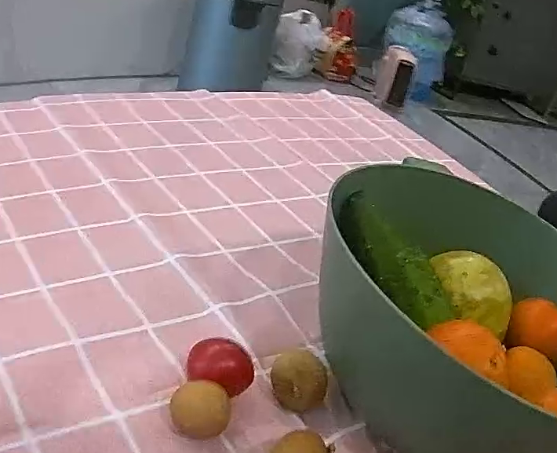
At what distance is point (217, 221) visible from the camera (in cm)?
38.5

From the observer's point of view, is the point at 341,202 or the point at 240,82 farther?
the point at 240,82

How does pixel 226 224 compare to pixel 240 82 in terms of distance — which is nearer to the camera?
pixel 226 224

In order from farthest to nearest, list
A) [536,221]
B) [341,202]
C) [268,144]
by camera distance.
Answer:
[268,144], [536,221], [341,202]

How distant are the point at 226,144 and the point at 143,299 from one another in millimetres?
228

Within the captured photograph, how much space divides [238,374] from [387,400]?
0.217 feet

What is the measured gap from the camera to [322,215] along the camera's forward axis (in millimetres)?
436

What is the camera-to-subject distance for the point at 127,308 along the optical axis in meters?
0.29

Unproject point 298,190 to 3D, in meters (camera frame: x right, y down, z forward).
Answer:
(0.016, -0.028, 0.459)

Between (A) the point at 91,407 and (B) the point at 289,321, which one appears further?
(B) the point at 289,321

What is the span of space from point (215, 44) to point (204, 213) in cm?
130.2

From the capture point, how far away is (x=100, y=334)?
0.877 feet

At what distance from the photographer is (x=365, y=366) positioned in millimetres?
235

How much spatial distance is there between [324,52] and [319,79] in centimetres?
11.3

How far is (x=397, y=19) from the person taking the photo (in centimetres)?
241.9

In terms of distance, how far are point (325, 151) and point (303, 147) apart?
0.02 meters

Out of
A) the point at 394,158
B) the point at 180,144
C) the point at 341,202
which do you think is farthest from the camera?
the point at 394,158

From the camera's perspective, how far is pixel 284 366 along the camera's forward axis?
260 mm

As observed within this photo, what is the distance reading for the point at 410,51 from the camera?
239.9 cm

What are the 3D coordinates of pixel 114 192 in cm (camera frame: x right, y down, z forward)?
(-10.9, -2.5, 38.4)

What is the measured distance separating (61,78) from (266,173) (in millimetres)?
1404

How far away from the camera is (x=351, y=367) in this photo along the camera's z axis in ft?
0.80

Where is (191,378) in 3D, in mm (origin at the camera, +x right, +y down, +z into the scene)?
(-37, 66, 247)
